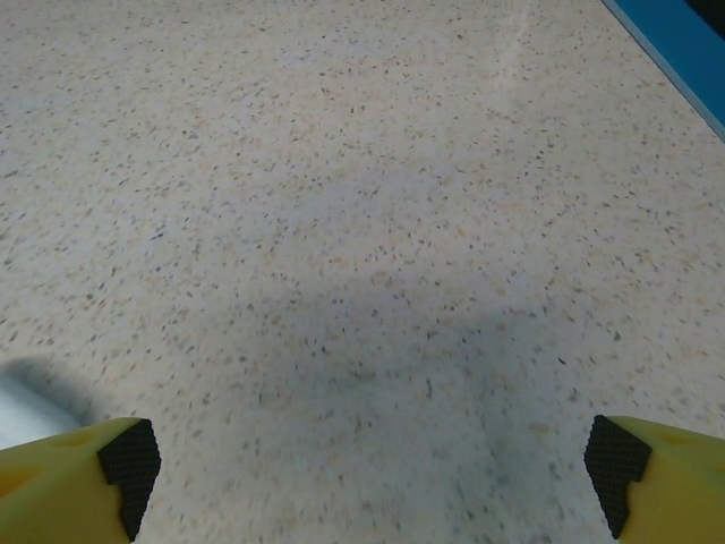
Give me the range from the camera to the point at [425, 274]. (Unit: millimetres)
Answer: 209
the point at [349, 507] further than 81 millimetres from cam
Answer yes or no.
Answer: Yes.
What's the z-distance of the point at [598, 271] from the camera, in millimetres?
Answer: 208
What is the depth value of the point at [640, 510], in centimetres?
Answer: 7.7
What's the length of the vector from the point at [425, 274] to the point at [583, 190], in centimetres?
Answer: 10.0
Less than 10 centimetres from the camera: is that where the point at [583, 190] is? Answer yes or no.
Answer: No.
